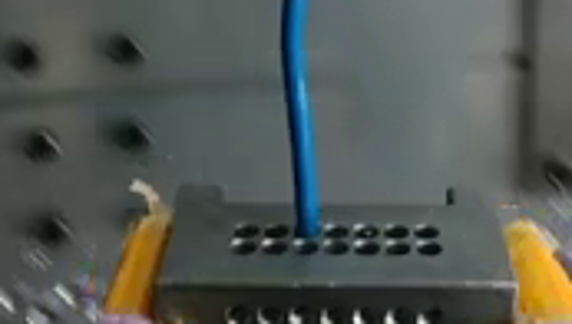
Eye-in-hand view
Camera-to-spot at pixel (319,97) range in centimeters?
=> 32.1
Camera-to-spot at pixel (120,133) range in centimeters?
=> 32.3
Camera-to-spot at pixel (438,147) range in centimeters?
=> 32.9
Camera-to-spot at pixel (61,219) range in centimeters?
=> 33.3
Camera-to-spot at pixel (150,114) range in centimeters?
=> 32.1
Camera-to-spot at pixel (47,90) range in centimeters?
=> 31.7
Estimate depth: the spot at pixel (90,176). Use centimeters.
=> 32.8
